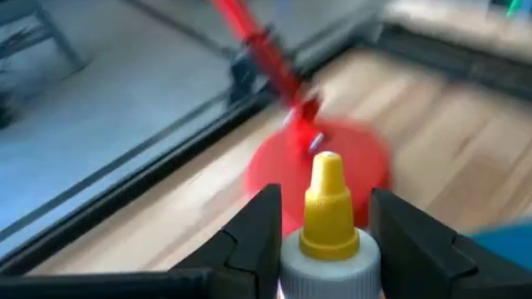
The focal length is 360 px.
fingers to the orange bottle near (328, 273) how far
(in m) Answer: 0.028 meters.
